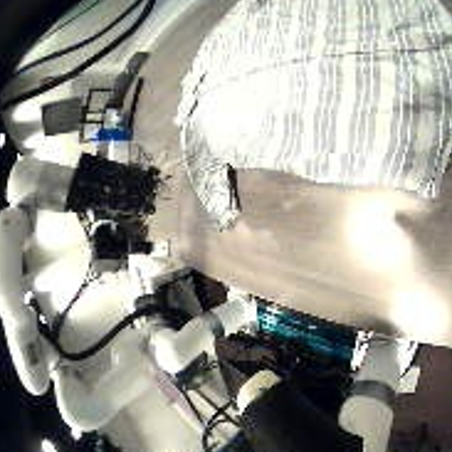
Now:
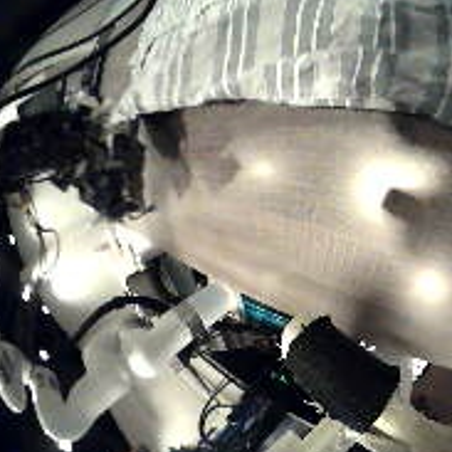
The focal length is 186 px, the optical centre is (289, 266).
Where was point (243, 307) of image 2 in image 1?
[256, 322]
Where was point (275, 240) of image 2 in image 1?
[295, 256]
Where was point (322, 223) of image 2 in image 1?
[326, 243]
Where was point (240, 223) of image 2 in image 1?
[271, 245]
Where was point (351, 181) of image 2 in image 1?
[343, 218]
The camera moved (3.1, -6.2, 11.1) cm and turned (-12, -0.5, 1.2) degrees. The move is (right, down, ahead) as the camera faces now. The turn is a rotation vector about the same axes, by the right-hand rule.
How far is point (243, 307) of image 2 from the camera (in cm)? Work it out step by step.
Match in image 1: (256, 322)
Lens distortion: small
Without the rotation = (256, 322) rotated by (12, 0.5, -1.2) degrees = (260, 282)
Shift in y = 282 - 307 = -25 px
Pixels from centre = 282 - 266 = 16 px
Depth = (focal length · move down - pixels from centre · move ahead) / shift = (186 · (-6.2) - 16 · 11.1) / (-25) = (-1153.2 - 177.6) / (-25) = -1330.8 / (-25) = 53.2 cm
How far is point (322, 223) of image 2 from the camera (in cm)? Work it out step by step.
Match in image 1: (326, 243)
Lens distortion: small
Without the rotation = (326, 243) rotated by (12, 0.5, -1.2) degrees = (329, 201)
Shift in y = 201 - 223 = -22 px
Pixels from centre = 201 - 266 = -65 px
Depth = (focal length · move down - pixels from centre · move ahead) / shift = (186 · (-6.2) - (-65) · 11.1) / (-22) = (-1153.2 - (-721.5)) / (-22) = -431.7 / (-22) = 19.6 cm
